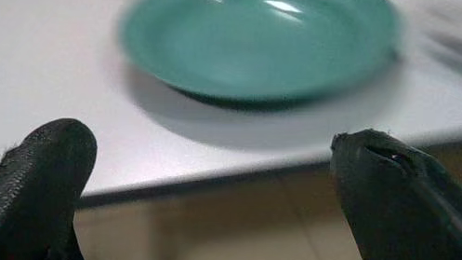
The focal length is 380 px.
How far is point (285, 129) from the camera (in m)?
0.267
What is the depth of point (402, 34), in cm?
34.3
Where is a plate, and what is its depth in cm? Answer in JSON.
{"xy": [277, 32], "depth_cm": 36.3}
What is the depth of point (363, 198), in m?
0.084
